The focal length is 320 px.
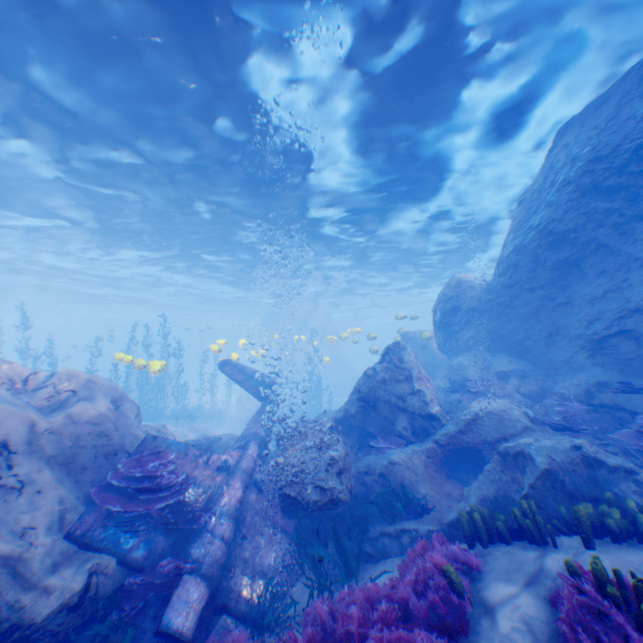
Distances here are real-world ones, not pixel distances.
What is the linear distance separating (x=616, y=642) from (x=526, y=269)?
10914 millimetres

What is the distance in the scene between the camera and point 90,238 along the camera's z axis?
72.3 ft

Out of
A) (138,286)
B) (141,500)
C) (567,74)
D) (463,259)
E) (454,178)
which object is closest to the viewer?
(141,500)

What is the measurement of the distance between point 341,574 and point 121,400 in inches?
310

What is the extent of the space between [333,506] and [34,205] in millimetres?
21520

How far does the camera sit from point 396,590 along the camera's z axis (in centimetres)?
489

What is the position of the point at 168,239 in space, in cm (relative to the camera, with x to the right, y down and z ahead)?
(-1055, -564, 2214)

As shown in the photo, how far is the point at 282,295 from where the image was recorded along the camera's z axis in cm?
4038

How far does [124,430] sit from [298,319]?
3658 centimetres

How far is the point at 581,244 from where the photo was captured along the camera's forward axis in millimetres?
10328

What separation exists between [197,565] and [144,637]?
3.86 feet

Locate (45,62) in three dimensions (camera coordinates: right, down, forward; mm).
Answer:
(-7807, -7324, 9102)

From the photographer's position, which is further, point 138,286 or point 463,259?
point 138,286

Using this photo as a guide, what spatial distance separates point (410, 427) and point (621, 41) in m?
12.0

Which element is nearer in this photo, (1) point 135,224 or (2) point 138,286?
(1) point 135,224

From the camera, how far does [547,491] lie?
625 centimetres

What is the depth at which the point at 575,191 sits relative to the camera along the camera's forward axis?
10.1 metres

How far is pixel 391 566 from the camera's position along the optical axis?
6789 mm

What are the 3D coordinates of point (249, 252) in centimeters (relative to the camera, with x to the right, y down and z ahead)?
(-551, -528, 2466)

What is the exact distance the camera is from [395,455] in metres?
9.02

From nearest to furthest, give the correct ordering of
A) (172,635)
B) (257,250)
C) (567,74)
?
(172,635) → (567,74) → (257,250)

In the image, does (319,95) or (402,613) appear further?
(319,95)

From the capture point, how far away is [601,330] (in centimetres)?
956
